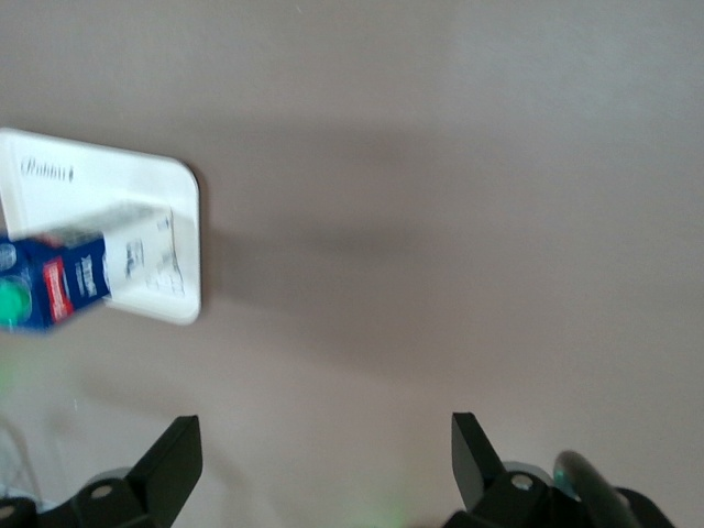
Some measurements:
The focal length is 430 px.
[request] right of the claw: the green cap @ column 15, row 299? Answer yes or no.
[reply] No.
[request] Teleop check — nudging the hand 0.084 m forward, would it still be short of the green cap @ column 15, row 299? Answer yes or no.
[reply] Yes.
